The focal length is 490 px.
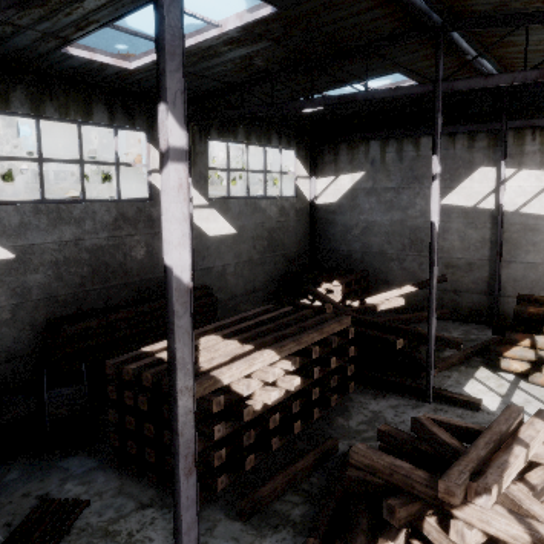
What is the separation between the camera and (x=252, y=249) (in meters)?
18.8

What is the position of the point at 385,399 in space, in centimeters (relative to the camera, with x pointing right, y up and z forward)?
(278, -309, 1206)

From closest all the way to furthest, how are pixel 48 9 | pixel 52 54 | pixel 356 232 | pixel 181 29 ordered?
pixel 181 29, pixel 48 9, pixel 52 54, pixel 356 232

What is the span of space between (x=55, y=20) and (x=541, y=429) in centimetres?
1041

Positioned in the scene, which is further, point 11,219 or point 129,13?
point 11,219

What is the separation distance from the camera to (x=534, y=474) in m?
6.39

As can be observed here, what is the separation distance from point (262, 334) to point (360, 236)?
441 inches

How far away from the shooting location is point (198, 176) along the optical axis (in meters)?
16.1

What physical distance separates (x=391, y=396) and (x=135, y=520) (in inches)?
267

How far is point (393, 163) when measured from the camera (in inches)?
772

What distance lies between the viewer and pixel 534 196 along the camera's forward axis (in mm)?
16814

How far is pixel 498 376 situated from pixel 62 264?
39.1 ft

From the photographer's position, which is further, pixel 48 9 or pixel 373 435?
pixel 373 435

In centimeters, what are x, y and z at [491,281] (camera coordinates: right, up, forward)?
(816, -32, 1805)

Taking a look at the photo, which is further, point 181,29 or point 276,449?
point 276,449

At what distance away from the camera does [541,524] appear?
503 cm

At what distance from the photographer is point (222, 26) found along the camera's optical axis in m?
9.97

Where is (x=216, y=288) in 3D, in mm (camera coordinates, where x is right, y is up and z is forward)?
(-1921, -563, 17308)

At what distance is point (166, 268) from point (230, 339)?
5.72m

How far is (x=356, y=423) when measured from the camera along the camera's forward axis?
10.8 metres

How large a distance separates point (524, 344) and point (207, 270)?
9.95 metres

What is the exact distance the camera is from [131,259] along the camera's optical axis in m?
14.2

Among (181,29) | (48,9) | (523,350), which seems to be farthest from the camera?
(523,350)
